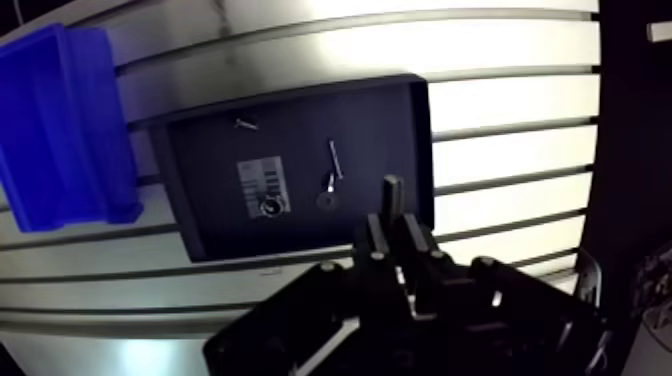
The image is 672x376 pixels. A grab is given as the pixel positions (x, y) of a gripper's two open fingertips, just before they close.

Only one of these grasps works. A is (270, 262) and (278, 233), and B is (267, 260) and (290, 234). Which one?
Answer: A

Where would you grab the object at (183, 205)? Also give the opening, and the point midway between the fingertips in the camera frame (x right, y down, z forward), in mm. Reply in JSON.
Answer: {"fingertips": [[278, 263], [279, 230]], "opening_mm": 34, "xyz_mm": [-38, 49, 334]}

